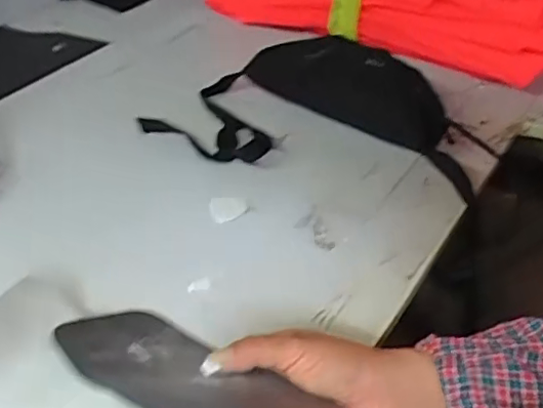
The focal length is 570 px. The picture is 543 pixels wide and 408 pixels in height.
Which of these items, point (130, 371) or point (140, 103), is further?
point (140, 103)

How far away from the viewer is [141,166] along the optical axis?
2.314ft

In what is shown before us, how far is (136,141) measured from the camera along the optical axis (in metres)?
0.710

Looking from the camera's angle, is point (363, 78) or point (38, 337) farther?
point (363, 78)

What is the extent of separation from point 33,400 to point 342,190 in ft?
1.172

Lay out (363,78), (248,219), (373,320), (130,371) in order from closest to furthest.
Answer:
(130,371)
(373,320)
(248,219)
(363,78)

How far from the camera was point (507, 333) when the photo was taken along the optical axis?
0.393 metres

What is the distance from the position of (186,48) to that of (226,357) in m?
0.728

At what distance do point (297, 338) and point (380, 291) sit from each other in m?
0.159

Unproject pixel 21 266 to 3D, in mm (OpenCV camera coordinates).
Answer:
(-302, 75, 686)

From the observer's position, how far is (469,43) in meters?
0.722

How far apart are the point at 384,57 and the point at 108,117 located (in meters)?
0.345

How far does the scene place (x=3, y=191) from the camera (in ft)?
2.218

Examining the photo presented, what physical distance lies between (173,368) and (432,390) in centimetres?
17.8

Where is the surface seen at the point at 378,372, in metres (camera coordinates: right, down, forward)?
(0.070, 0.110, 0.371)

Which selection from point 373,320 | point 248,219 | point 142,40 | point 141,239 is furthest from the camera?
point 142,40

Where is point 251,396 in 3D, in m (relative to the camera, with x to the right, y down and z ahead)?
(-0.012, 0.117, 0.347)

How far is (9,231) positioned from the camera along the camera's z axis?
26.22 inches

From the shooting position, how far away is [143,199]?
717mm

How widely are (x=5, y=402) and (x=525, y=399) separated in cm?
36.9

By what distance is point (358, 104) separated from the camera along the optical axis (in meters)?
0.693

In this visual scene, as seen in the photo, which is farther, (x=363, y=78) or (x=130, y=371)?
(x=363, y=78)

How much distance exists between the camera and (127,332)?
0.470m
